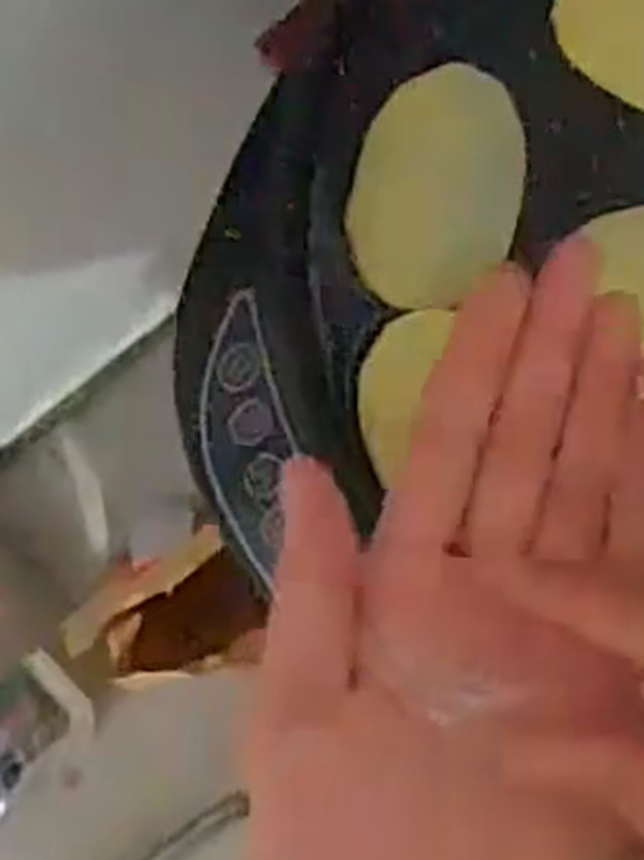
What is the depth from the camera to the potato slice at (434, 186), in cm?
41.8
